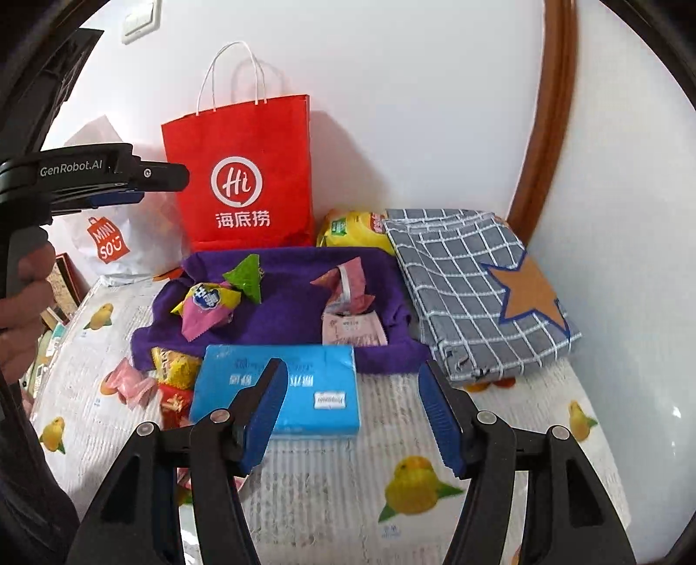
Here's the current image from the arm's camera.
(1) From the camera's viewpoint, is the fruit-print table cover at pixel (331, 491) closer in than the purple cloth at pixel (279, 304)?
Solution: yes
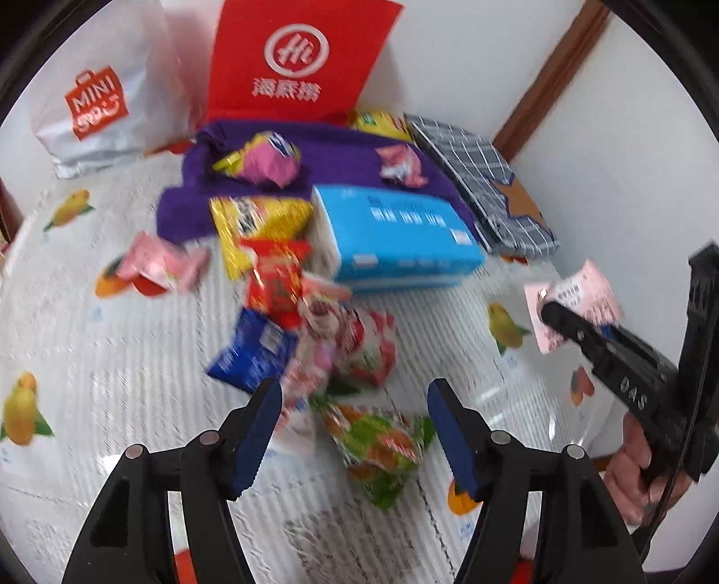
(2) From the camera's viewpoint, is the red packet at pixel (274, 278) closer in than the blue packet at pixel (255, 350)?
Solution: no
